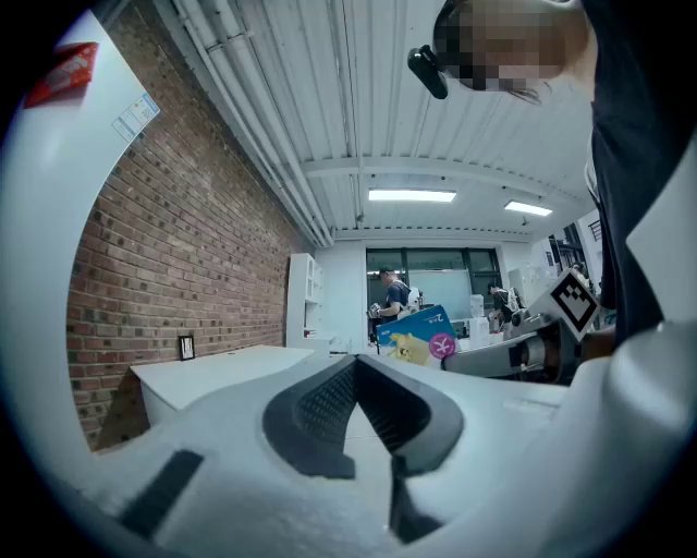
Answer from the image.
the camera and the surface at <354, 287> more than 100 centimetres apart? yes
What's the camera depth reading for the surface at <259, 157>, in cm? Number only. 141
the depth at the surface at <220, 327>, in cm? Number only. 104
